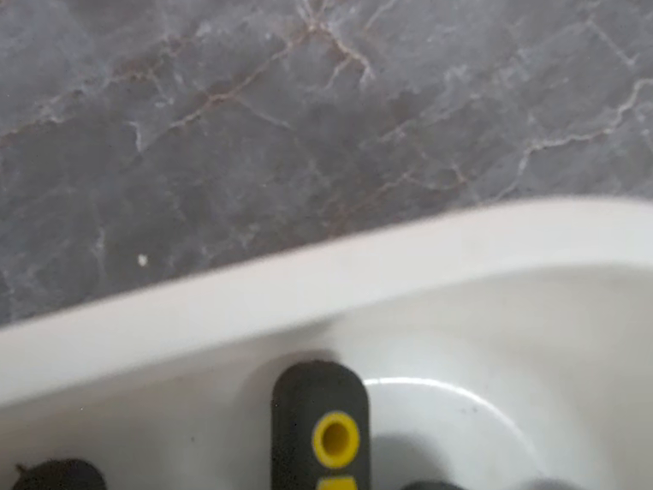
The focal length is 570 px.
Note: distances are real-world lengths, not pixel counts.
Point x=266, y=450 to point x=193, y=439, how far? 14 mm.
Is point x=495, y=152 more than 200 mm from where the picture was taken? No.
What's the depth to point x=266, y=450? 105 mm.
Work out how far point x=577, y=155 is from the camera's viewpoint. 126 mm.
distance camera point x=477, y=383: 114 mm.
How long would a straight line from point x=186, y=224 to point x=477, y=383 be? 63 mm.
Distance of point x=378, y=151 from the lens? 120 mm.
